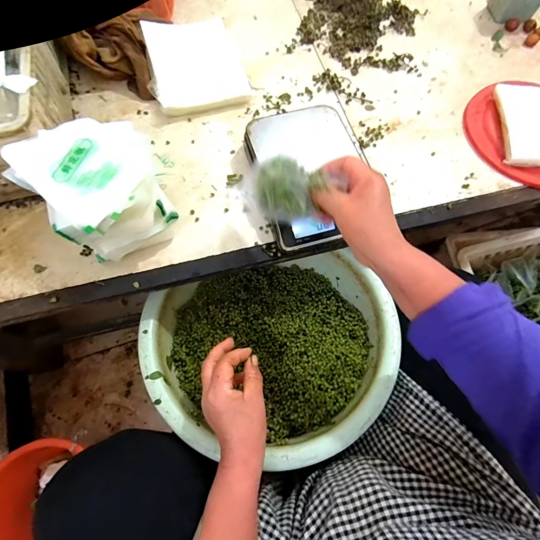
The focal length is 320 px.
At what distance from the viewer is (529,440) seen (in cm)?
26.9

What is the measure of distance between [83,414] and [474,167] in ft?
3.264

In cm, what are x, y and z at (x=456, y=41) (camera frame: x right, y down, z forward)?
(38.1, -46.7, 65.3)

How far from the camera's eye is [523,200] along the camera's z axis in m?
0.504

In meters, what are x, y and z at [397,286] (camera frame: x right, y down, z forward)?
(0.126, 0.016, 0.314)

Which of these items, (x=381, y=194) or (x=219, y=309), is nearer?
(x=381, y=194)

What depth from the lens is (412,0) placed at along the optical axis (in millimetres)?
698

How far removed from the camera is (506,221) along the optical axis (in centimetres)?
99.3

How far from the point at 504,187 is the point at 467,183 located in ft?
0.208

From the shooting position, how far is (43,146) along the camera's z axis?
0.378 metres

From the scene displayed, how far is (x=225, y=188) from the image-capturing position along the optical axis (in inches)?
19.51

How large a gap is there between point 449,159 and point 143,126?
51.5 cm

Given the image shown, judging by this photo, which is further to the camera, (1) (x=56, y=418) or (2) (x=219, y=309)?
(1) (x=56, y=418)

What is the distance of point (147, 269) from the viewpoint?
0.445 metres

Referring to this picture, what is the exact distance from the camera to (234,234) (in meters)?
0.467

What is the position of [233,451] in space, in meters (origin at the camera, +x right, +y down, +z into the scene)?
(-0.038, 0.189, 0.332)

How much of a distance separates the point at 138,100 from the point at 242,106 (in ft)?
0.606

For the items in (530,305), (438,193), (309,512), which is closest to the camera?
(309,512)

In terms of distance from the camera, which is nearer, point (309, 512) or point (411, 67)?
point (309, 512)

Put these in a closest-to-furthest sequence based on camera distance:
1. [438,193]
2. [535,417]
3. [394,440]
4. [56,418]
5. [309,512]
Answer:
[535,417], [309,512], [394,440], [438,193], [56,418]

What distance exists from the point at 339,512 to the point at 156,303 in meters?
0.365

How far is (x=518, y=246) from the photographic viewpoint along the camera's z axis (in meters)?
0.594

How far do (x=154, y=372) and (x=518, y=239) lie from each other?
0.663m
